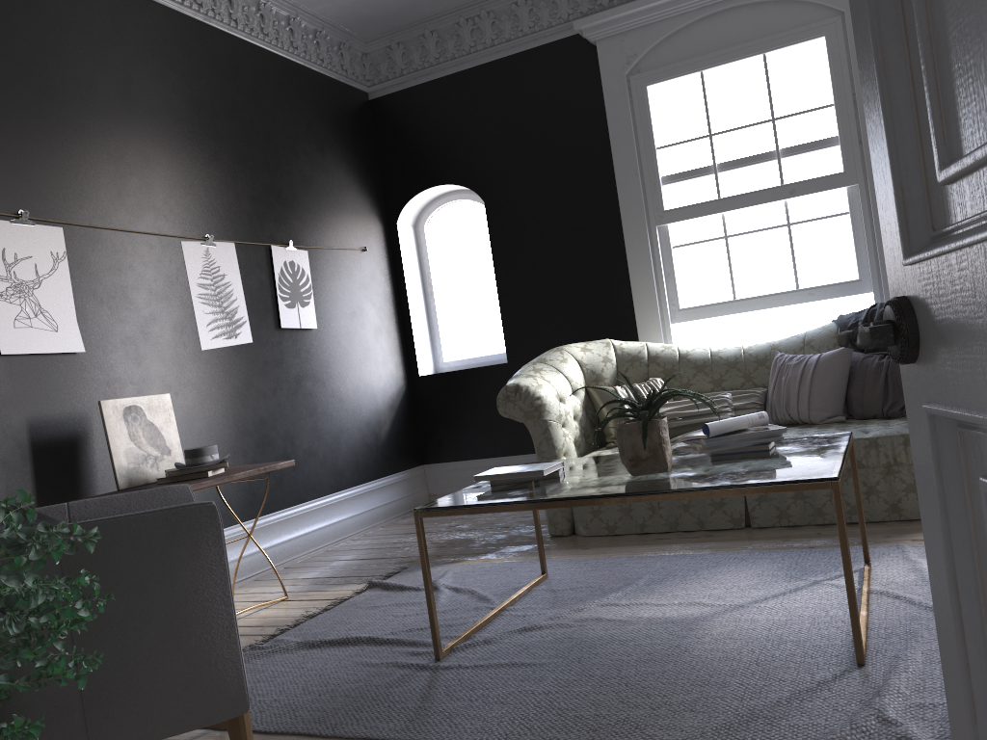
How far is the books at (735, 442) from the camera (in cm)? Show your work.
Endpoints: (693, 449), (782, 436)
Physical size ≈ 35.6 cm
Size in the image = sqrt((782 - 693)^2 + (449 - 436)^2) = 90 px
Focal length ≈ 850 px
Depth = focal length * physical size / size in the image = 850 * 35.6 / 90 = 336.2 cm
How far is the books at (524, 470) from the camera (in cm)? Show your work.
Endpoints: (474, 478), (563, 468)
Physical size ≈ 35.8 cm
Size in the image = sqrt((563 - 474)^2 + (478 - 468)^2) = 90 px
Depth = focal length * physical size / size in the image = 850 * 35.8 / 90 = 338.1 cm
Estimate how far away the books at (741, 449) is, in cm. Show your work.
Endpoints: (692, 451), (776, 446)
Physical size ≈ 33.3 cm
Size in the image = sqrt((776 - 692)^2 + (451 - 446)^2) = 84 px
Depth = focal length * physical size / size in the image = 850 * 33.3 / 84 = 337.0 cm
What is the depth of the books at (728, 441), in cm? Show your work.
Endpoints: (690, 446), (783, 435)
Physical size ≈ 37.3 cm
Size in the image = sqrt((783 - 690)^2 + (446 - 435)^2) = 94 px
Depth = focal length * physical size / size in the image = 850 * 37.3 / 94 = 337.3 cm
